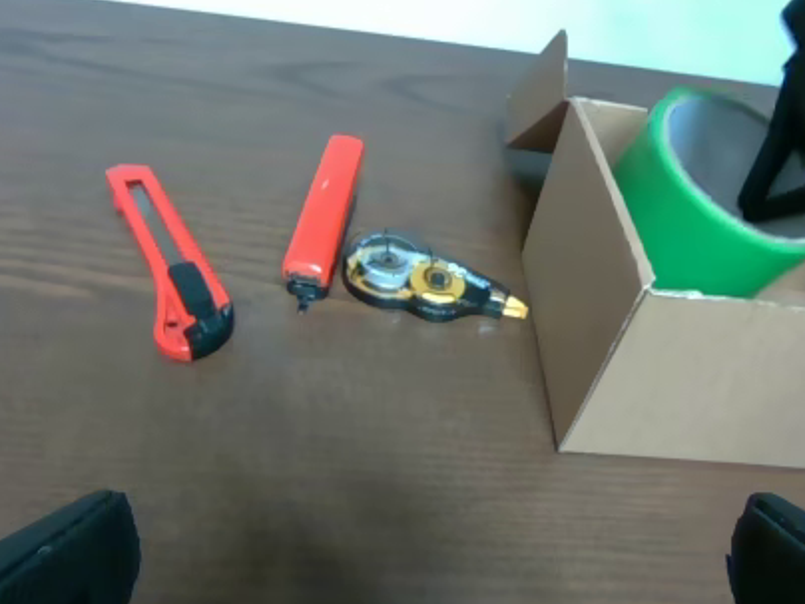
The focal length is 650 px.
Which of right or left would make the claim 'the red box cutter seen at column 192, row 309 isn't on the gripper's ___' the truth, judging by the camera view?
Right
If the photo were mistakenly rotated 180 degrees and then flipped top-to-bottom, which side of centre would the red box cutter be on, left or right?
Right
